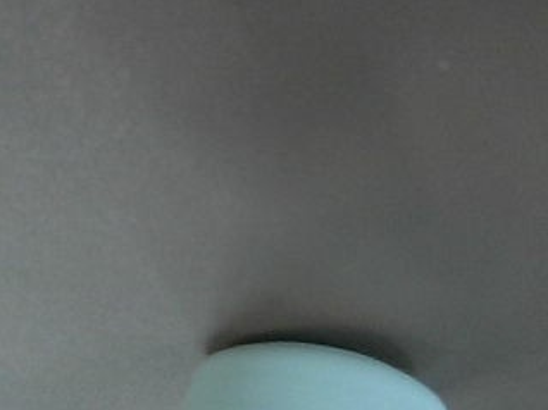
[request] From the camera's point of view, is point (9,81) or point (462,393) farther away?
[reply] point (462,393)
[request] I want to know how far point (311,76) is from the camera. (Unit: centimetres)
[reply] 10.2
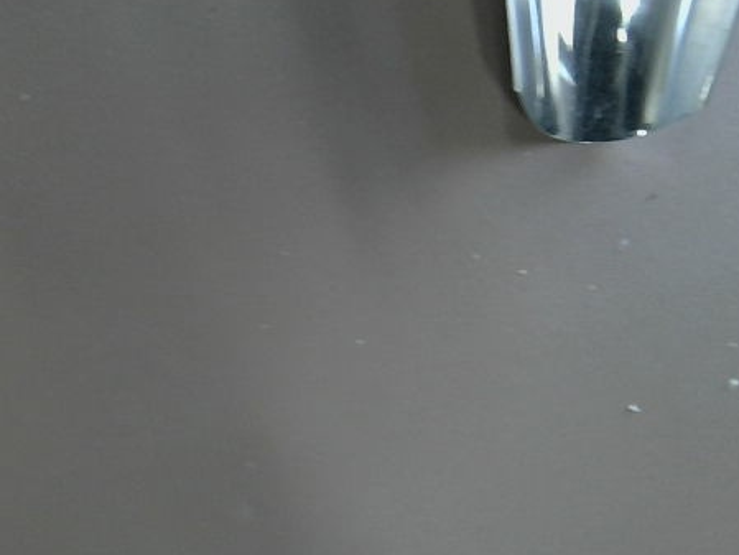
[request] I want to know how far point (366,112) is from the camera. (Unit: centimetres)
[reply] 28.9
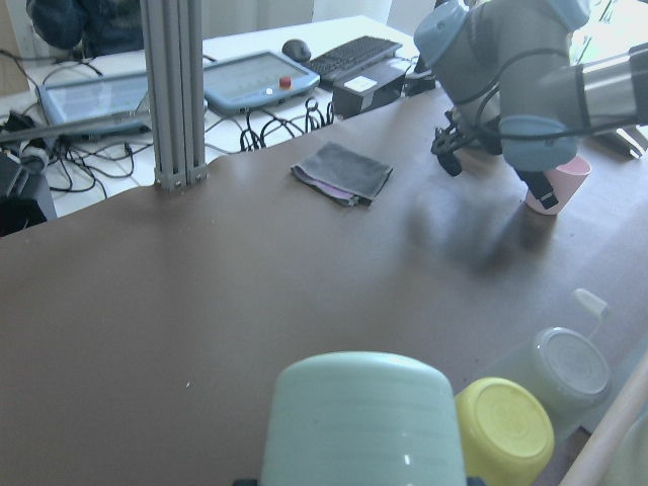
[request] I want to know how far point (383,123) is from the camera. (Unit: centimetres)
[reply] 91.1
